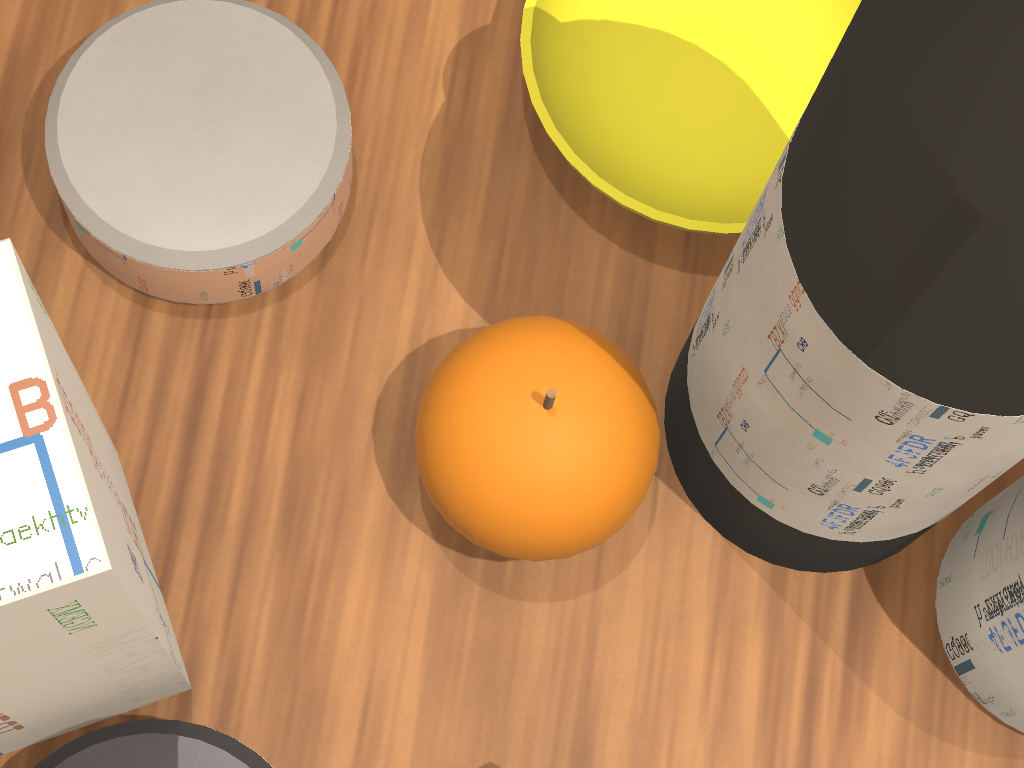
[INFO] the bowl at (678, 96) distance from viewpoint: 546 mm.
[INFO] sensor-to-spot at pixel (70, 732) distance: 479 mm.
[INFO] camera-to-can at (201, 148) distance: 495 mm.
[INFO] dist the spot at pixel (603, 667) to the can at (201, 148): 182 mm.
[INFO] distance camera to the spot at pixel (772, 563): 507 mm.
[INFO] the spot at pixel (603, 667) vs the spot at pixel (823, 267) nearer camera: The spot at pixel (823, 267).
